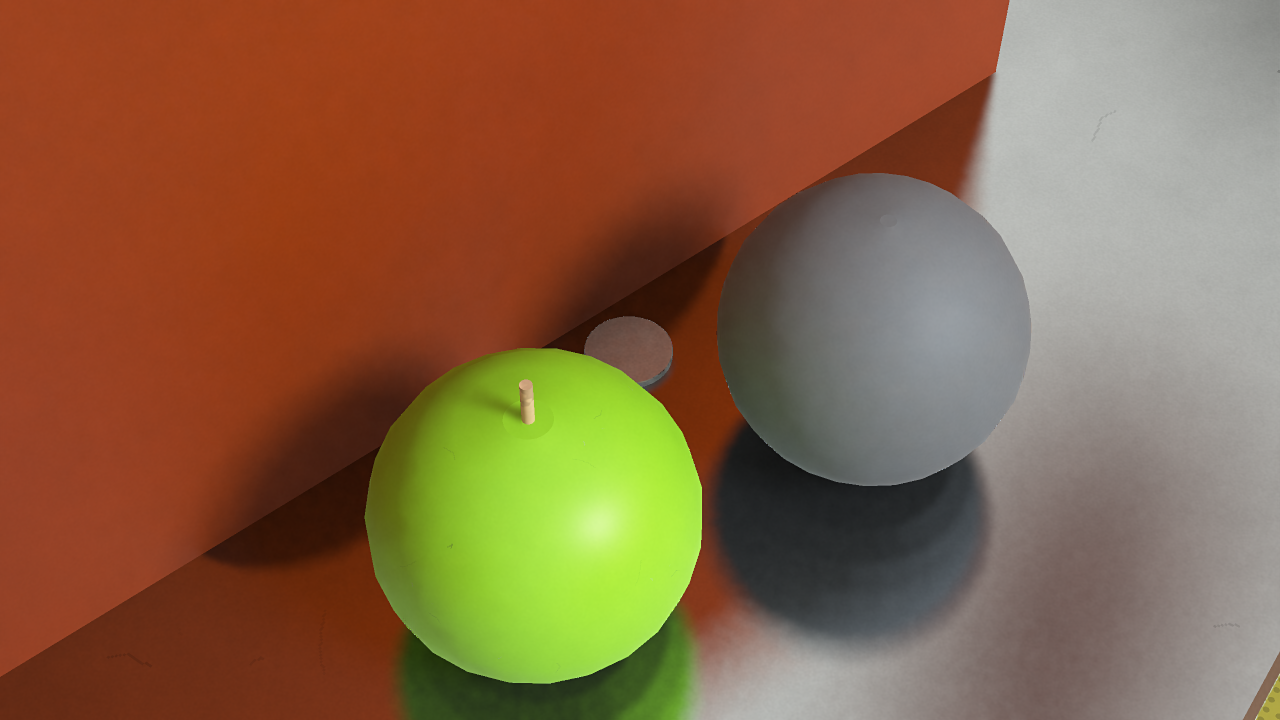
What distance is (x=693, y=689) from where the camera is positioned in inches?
14.98

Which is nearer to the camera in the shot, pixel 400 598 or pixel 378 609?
pixel 400 598

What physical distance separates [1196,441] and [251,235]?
21.6 centimetres

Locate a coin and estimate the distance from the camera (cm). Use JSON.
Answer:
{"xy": [632, 348], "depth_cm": 43.6}

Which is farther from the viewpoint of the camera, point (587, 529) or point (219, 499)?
point (219, 499)

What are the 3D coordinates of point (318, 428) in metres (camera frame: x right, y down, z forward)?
(-0.069, 0.015, 0.401)

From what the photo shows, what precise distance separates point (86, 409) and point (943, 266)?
0.168m

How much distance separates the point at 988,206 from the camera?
0.469 meters

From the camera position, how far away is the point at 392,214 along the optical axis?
0.374 metres

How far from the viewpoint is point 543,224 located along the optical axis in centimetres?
40.9

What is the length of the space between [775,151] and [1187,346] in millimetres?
108

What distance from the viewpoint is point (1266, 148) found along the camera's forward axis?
19.02 inches

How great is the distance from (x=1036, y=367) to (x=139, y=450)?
20.4cm

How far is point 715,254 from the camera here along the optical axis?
1.505ft

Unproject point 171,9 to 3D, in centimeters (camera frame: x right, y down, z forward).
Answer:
(-7.7, -5.7, 30.5)

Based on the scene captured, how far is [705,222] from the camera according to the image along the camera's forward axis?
0.453 meters

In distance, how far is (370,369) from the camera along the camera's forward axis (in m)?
0.401

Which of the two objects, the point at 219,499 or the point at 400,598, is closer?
the point at 400,598
